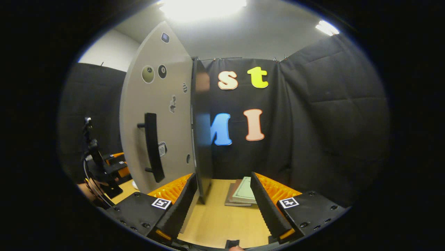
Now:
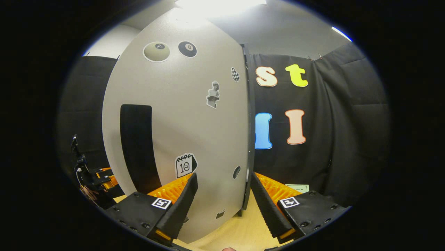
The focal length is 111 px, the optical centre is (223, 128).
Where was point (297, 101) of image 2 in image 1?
[256, 102]
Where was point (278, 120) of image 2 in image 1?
[236, 119]
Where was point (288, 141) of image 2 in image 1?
[247, 138]
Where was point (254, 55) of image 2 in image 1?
[219, 61]
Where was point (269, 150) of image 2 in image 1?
[229, 146]
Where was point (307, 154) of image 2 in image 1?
[267, 149]
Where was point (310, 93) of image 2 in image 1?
[270, 93]
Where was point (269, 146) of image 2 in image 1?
[229, 142]
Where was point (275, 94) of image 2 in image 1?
[234, 96]
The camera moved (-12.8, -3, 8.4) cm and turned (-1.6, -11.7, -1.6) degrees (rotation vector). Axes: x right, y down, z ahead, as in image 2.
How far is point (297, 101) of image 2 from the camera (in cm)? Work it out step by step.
Same point in image 1: (256, 102)
Lens distortion: too large to triangulate
Depth: about 71.0 cm
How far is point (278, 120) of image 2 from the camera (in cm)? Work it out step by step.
Same point in image 1: (236, 119)
Lens distortion: too large to triangulate
Depth: about 75.2 cm
